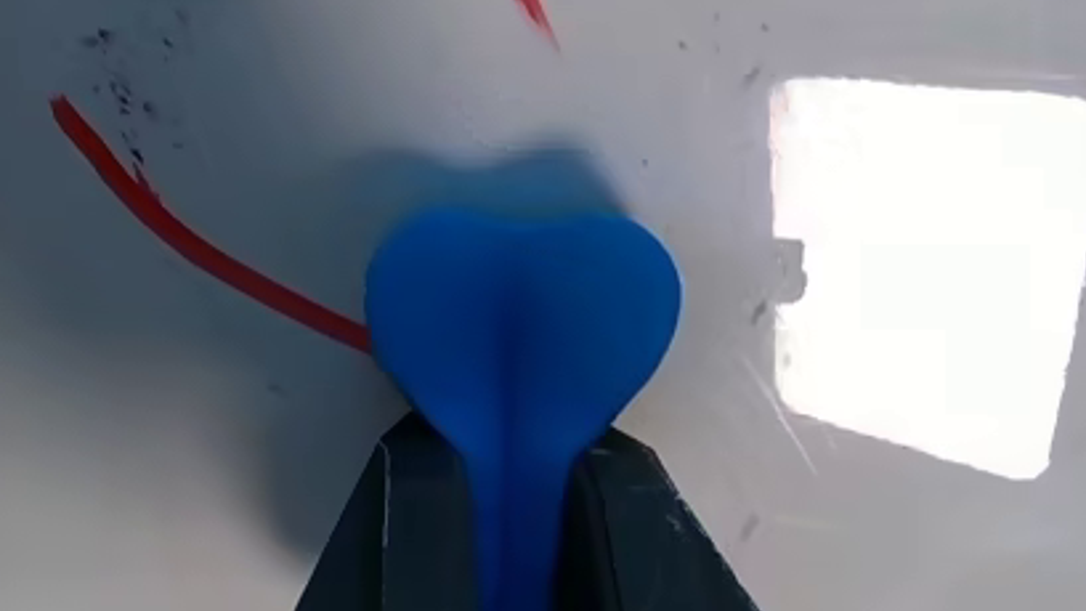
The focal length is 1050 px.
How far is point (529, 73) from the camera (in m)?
0.112
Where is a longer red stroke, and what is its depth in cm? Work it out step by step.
Pixel: (197, 251)
Edges: (61, 130), (342, 344)
Span in pixels = sqrt((342 - 61)**2 + (344 - 130)**2) = 353 px
Physical span ~ 4.0 cm
Depth = focal length * physical span / span in pixels = 1050 * 4.0 / 353 = 11.9 cm
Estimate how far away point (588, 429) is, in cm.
10.7
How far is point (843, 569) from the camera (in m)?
0.142
